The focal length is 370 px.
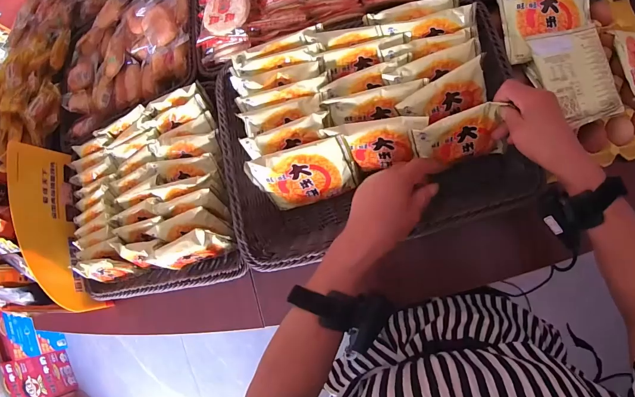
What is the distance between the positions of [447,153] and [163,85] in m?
0.486

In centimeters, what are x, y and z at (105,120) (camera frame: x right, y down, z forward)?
(-43.0, -14.0, 62.7)

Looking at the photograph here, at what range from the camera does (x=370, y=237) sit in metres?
0.340

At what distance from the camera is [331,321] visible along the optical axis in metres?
0.326

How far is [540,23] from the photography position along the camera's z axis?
0.360 meters

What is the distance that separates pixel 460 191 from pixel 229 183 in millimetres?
300

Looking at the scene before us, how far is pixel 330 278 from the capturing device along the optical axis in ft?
1.106

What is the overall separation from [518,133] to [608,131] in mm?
217

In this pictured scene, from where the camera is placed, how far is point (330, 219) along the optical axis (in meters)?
0.501

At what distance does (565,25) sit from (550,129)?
18.1 centimetres

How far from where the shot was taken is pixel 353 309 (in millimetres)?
330

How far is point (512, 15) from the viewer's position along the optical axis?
14.64 inches

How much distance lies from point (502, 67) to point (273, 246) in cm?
37.4

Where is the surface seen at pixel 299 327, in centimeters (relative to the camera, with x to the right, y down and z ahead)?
(-2.0, 11.8, 32.3)

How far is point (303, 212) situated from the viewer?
51.0 cm

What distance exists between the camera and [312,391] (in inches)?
12.39

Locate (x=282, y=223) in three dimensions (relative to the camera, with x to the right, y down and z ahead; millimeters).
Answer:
(-49, 35, 510)

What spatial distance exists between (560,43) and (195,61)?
0.540 m
